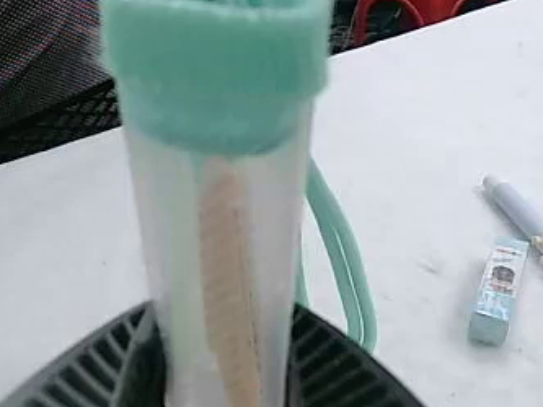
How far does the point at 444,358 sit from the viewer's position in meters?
0.334

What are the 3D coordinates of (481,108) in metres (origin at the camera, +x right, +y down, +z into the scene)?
(0.150, -0.068, 0.534)

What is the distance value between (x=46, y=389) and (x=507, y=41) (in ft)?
1.952

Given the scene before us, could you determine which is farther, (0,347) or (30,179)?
(30,179)

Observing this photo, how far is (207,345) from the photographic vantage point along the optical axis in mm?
117

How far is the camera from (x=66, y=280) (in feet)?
1.327

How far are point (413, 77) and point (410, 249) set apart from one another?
231 mm

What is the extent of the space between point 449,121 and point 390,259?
16.4 centimetres

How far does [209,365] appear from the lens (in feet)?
0.391

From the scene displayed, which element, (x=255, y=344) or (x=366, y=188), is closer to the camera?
(x=255, y=344)

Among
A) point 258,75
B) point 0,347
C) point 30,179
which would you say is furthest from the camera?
point 30,179

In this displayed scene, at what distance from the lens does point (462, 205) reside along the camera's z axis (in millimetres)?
434

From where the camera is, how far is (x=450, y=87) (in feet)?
1.874

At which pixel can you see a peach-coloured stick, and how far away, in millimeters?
(235, 319), 114 millimeters

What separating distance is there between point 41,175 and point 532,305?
32.7cm

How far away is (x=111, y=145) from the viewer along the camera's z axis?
53.7 centimetres

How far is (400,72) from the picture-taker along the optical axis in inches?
23.81

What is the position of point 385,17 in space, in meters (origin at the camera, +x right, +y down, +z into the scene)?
(0.364, -0.597, 2.359)
